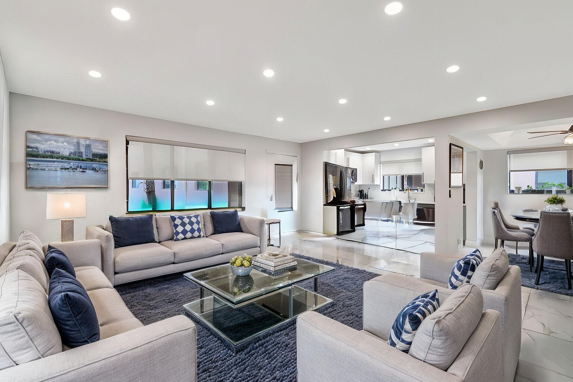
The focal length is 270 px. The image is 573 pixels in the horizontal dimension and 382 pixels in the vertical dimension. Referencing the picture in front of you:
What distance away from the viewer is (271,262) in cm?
288

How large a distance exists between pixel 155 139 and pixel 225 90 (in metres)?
2.08

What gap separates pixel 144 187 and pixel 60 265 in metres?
3.06

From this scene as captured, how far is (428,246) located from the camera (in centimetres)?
575

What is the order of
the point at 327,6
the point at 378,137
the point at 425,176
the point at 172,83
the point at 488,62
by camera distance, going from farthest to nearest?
the point at 425,176 → the point at 378,137 → the point at 172,83 → the point at 488,62 → the point at 327,6

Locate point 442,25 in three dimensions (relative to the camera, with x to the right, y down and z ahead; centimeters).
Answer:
(122, -129, 213)

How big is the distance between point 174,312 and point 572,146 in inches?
302

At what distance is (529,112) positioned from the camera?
3.99 meters

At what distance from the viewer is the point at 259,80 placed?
3.21 m

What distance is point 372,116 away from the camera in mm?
4801

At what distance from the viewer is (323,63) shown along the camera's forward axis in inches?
110

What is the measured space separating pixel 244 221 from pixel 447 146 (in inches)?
151

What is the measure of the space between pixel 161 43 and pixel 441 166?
15.4 feet

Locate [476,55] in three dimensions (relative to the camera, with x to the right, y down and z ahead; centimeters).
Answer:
(179, -128, 258)

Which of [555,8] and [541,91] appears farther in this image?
[541,91]

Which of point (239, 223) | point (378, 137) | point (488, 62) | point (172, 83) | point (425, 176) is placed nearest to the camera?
point (488, 62)

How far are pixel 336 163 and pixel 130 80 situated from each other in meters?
5.35

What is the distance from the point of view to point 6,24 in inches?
83.4

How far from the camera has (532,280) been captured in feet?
12.0

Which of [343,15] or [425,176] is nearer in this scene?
[343,15]

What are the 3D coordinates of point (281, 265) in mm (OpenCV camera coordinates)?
(-50, 790, 2910)

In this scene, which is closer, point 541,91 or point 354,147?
point 541,91

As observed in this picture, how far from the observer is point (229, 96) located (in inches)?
148
